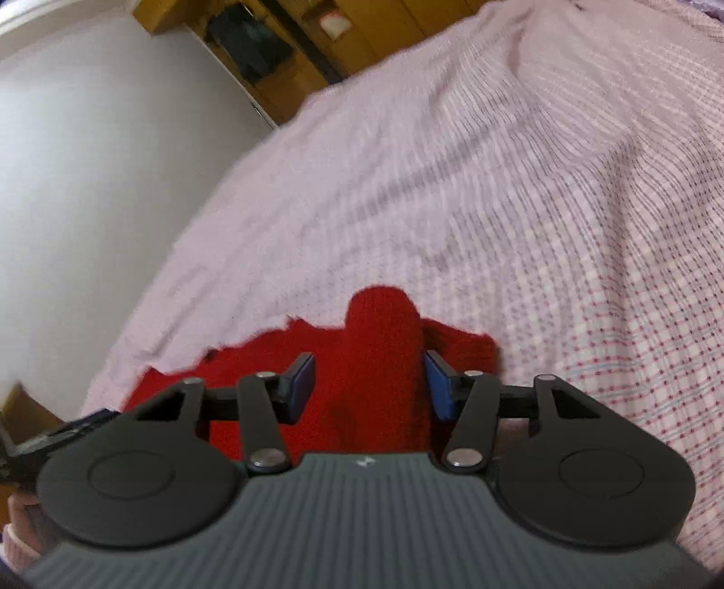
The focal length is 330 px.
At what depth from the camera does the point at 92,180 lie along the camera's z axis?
1.609 metres

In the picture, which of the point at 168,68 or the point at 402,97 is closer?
the point at 402,97

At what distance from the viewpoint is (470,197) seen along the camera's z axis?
0.256 m

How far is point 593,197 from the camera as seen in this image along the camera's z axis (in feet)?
0.541

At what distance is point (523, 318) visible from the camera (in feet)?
0.521

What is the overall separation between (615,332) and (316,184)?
1.507 feet

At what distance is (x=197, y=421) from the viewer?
0.067 m

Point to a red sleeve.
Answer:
[385,335]

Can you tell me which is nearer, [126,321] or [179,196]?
[126,321]

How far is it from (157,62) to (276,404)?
3.367 m

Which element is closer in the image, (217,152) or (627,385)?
(627,385)

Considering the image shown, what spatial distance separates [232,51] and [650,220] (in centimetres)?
337.5

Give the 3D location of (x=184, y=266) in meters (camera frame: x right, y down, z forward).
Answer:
(-0.434, -0.028, 0.724)

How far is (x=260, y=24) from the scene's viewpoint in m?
2.271

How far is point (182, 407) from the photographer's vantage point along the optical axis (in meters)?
0.071

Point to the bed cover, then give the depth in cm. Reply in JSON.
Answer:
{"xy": [498, 181], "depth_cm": 24.3}

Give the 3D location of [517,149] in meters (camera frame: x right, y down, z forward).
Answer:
(0.128, -0.110, 0.254)

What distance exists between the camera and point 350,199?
37.3cm

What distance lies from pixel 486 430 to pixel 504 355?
9.8 cm
